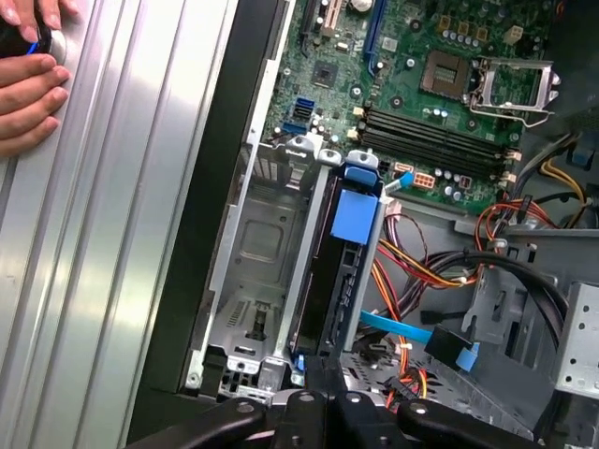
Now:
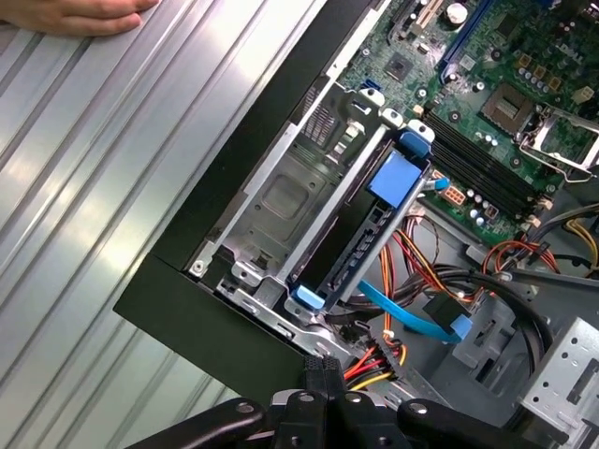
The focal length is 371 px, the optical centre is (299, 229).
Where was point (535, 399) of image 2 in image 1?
[568, 379]
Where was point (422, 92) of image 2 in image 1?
[356, 90]
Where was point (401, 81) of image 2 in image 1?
[332, 87]
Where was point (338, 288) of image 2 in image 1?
[338, 340]
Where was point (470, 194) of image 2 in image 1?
[438, 173]
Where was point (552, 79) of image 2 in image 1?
[478, 30]
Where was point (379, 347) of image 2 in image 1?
[397, 391]
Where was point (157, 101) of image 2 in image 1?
[103, 193]
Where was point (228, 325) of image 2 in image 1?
hidden
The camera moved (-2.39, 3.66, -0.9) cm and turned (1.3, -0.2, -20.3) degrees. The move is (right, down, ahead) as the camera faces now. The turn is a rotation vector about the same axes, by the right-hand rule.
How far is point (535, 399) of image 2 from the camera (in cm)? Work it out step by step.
Same point in image 1: (568, 379)
Lens distortion: small
With the camera's turn undone = (568, 379) rotated by (-1.3, 0.2, 20.3) degrees = (502, 475)
Shift in y = 475 - 399 = 76 px
Pixels from centre = 475 - 229 = 246 px
Depth = (focal length · move down - pixels from centre · move ahead) / shift = (371 · 3.66 - 246 · (-0.9)) / 76 = (1357.86 - (-221.4)) / 76 = 1579.26 / 76 = 20.8 cm
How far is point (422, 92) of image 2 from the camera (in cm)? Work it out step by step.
Same point in image 1: (356, 90)
Lens distortion: small
With the camera's turn undone = (356, 90) rotated by (-1.3, 0.2, 20.3) degrees = (400, 128)
Shift in y = 128 - 92 = 36 px
Pixels from centre = 128 - 229 = -101 px
Depth = (focal length · move down - pixels from centre · move ahead) / shift = (371 · 3.66 - (-101) · (-0.9)) / 36 = (1357.86 - 90.9) / 36 = 1266.96 / 36 = 35.2 cm
